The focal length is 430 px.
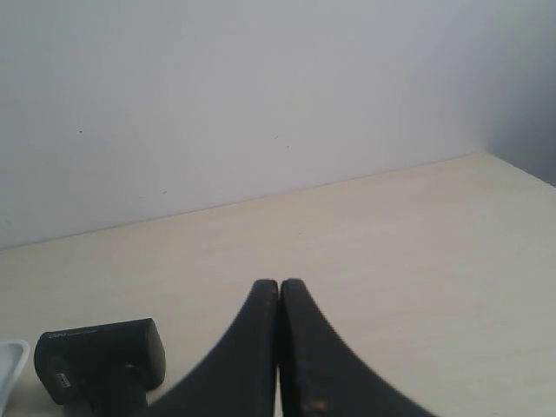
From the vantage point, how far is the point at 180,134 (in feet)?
2.05

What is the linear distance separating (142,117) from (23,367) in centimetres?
33.6

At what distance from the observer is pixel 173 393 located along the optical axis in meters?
0.07

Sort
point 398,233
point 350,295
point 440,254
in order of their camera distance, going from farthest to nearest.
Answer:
1. point 398,233
2. point 440,254
3. point 350,295

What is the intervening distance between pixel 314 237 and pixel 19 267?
0.43 m

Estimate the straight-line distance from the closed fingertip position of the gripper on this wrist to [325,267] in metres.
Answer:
0.39

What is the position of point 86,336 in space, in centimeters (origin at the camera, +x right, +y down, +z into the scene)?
(-15.9, 12.0, 36.1)

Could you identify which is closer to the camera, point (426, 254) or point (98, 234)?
point (426, 254)

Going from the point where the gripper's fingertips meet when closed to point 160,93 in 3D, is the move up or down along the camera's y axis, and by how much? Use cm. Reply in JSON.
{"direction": "up", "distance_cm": 17.1}

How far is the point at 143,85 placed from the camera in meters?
0.59

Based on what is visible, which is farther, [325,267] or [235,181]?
[235,181]

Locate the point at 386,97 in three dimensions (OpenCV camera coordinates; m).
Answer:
(0.164, -0.143, 0.647)

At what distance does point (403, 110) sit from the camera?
661 millimetres

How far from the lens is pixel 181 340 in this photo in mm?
433

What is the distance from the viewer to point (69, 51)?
1.814 ft

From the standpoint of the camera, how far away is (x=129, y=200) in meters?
0.66

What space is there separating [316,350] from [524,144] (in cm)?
76.6

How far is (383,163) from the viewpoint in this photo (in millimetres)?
699

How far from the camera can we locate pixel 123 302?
19.94 inches

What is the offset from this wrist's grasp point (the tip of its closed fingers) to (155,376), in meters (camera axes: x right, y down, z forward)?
(-0.104, 0.123, 0.247)

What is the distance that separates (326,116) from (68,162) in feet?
1.25

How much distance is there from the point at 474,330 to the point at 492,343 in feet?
0.06

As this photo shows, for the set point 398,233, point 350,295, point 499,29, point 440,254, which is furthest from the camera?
point 499,29

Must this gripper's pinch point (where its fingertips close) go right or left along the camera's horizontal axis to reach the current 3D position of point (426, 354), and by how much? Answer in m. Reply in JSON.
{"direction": "right", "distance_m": 0.126}

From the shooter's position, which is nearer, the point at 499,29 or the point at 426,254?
the point at 426,254

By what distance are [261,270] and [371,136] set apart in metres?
0.29

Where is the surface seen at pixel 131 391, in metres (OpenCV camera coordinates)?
(-0.112, 0.153, 0.333)
